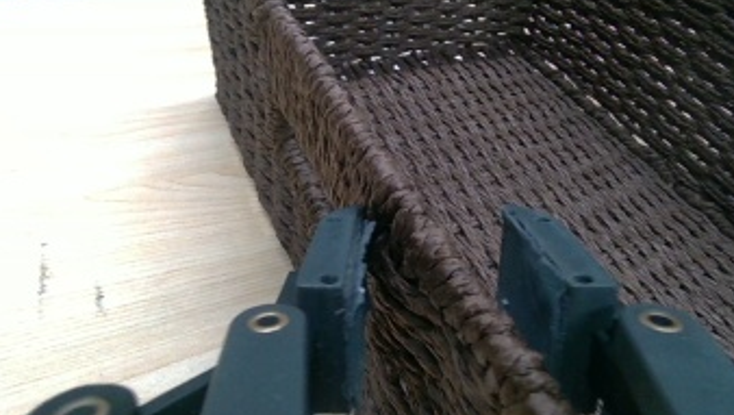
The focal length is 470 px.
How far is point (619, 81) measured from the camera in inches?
12.15

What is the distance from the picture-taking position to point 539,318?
0.08m

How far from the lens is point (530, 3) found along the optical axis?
0.35 metres

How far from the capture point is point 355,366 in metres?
0.08

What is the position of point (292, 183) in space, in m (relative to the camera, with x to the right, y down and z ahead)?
(-0.029, -0.009, 0.185)

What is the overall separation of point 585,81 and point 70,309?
0.34 meters

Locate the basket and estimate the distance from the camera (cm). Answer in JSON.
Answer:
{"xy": [533, 142], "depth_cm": 29.7}

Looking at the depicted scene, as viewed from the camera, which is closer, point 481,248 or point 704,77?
point 481,248

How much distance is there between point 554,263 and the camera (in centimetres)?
8.1

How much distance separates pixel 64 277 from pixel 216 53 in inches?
5.61

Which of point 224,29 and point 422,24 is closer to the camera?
point 224,29

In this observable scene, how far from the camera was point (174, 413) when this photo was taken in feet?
0.21

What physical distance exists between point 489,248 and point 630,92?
162 millimetres

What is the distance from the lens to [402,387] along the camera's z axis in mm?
111

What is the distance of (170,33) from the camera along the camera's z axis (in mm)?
367

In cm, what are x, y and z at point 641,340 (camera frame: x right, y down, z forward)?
(3.9, 1.9, 6.5)

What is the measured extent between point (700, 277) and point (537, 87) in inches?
6.64

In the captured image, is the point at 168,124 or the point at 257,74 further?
the point at 168,124
